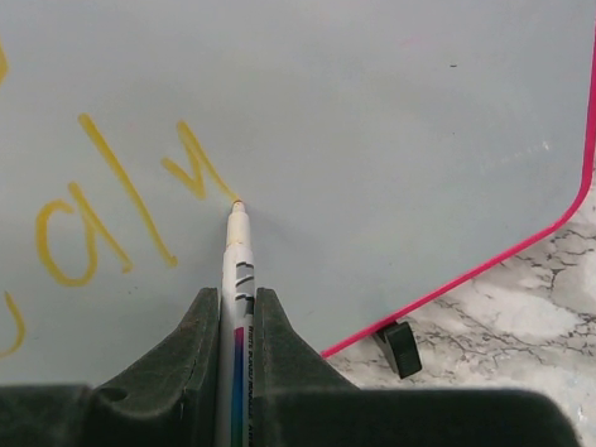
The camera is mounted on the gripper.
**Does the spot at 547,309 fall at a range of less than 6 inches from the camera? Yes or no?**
no

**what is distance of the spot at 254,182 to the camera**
7.3 inches

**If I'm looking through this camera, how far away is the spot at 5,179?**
5.9 inches

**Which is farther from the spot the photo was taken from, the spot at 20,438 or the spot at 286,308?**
the spot at 286,308

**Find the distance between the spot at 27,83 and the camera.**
5.4 inches

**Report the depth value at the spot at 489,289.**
11.3 inches

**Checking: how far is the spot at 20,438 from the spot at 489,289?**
11.2 inches

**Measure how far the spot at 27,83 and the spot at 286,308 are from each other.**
5.6 inches

